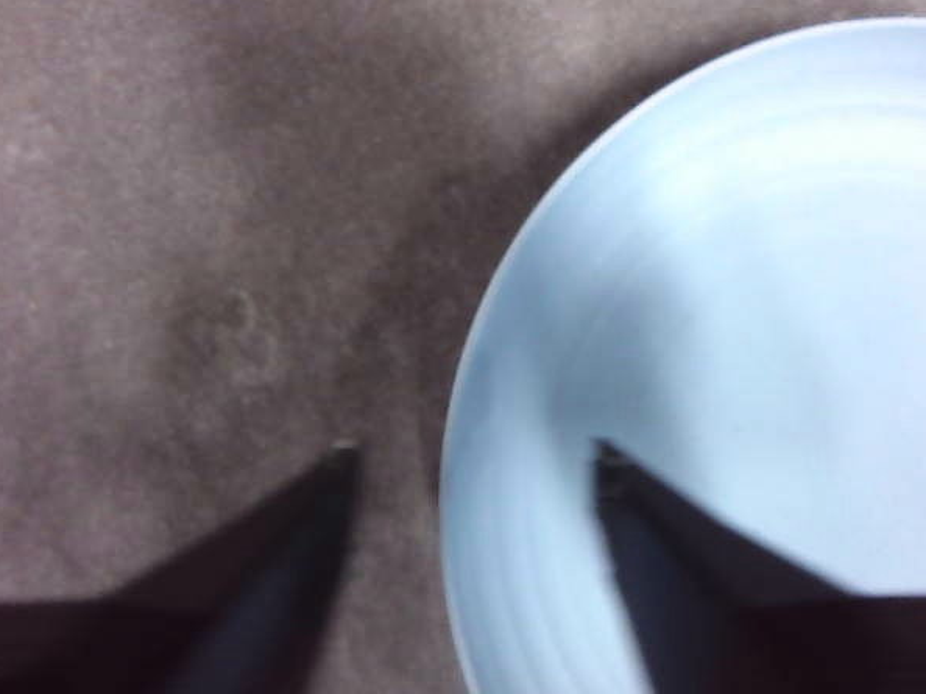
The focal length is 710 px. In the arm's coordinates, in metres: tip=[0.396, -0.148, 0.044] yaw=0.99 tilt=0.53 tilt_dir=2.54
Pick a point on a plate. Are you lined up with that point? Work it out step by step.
Plate: pixel (730, 295)
Where the gripper would land: (475, 461)
Offset right in the picture ≈ 0.060 m
Offset up in the picture ≈ 0.038 m
Picture right, in the arm's axes = (cos(yaw), sin(yaw)) = (cos(0.99), sin(0.99)) = (0.549, 0.836)
Picture up, in the arm's axes = (-sin(yaw), cos(yaw)) = (-0.836, 0.549)
Move = offset right × picture right + offset up × picture up = 0.060 × (0.549, 0.836) + 0.038 × (-0.836, 0.549) = (0.001, 0.071) m
Goal = tip + move = (0.396, -0.148) + (0.001, 0.071) = (0.397, -0.077) m
Length of the move = √(0.001² + 0.071²) = 0.071 m
Lined up (within 0.02 m)? 0.071 ≥ 0.02, so no
